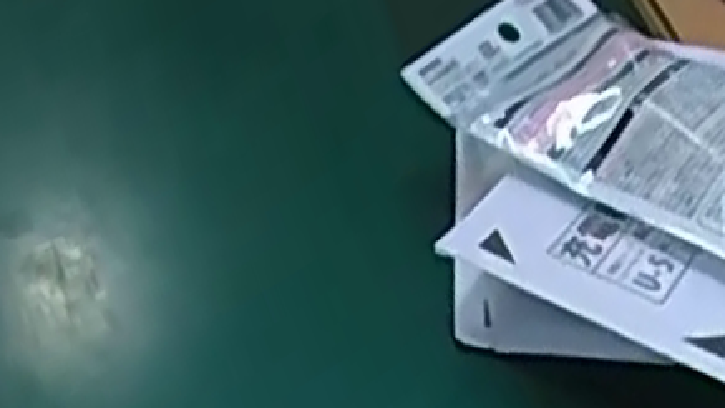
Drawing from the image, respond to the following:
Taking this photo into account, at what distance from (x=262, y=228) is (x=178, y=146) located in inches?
3.66

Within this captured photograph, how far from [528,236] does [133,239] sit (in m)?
0.551

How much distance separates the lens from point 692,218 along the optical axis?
1.369 feet

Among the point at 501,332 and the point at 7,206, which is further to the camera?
the point at 7,206

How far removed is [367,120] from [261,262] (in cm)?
14.1

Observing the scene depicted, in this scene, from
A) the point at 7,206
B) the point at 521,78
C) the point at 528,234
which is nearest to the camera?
the point at 528,234

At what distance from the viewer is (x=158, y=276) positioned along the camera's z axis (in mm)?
950

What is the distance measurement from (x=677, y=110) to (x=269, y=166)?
1.725 feet

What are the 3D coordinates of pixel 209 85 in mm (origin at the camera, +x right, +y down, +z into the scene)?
(-107, -83, 894)

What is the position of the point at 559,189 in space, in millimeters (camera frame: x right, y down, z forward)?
(69, -5, 455)

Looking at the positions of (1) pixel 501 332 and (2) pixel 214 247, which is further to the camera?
(2) pixel 214 247

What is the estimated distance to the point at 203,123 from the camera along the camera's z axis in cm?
90.6

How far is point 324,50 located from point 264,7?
5.5 centimetres

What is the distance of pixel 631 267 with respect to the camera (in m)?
0.421

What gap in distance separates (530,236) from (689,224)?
0.050 m

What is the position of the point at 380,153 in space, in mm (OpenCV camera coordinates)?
(13, -37, 951)

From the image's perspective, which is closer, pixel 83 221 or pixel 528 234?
pixel 528 234

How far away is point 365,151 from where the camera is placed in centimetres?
94.7

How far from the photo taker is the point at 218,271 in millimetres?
965

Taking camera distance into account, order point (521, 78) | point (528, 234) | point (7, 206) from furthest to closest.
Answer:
point (7, 206)
point (521, 78)
point (528, 234)

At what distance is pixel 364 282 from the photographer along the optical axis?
1.009 meters

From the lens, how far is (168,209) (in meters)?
0.932

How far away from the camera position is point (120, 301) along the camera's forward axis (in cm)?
95.3
